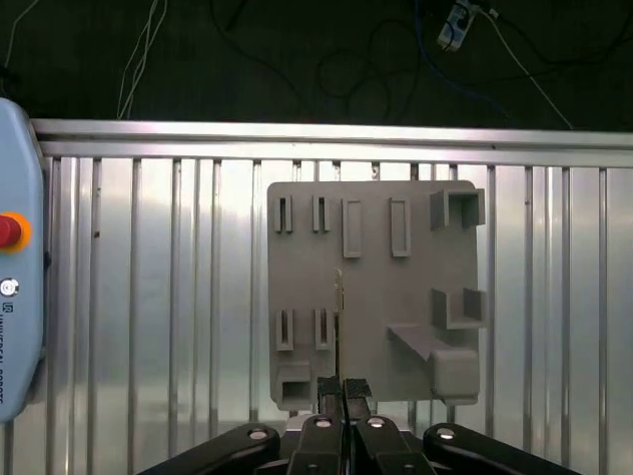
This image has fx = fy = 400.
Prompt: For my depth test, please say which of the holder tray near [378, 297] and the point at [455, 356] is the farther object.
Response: The holder tray near [378, 297]

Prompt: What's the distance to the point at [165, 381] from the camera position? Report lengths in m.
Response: 0.388 m

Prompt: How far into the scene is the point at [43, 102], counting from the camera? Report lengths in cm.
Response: 121.5 cm

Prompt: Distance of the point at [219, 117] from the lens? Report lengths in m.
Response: 1.225 m

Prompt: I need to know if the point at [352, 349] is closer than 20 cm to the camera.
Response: No

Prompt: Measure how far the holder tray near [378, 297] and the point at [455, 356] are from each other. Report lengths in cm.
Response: 14.0 cm

